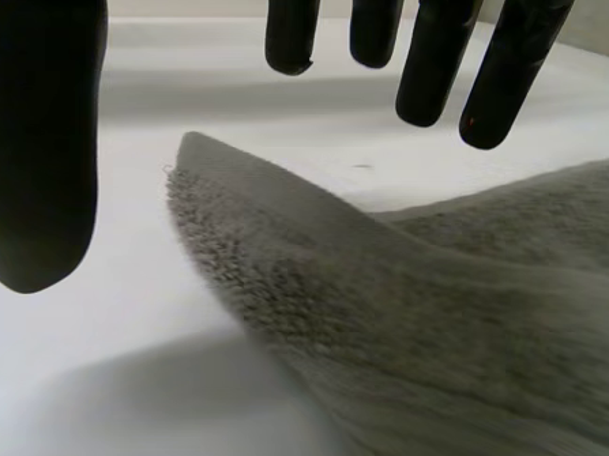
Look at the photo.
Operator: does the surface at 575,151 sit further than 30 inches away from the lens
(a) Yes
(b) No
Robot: b
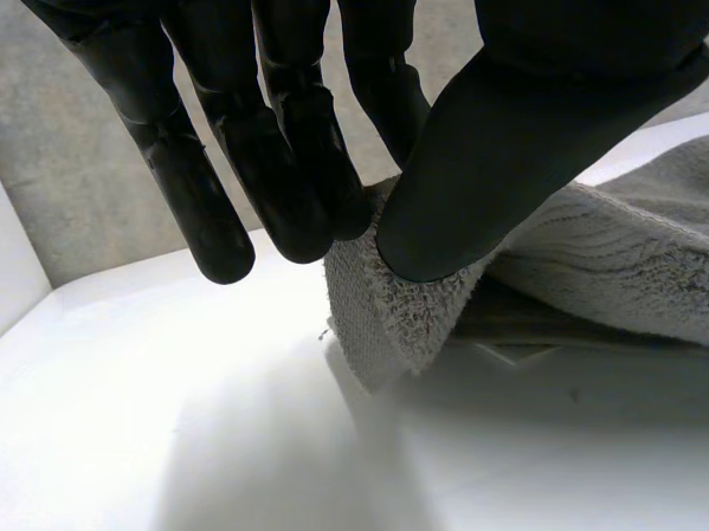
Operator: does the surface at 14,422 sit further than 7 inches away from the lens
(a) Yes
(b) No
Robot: a
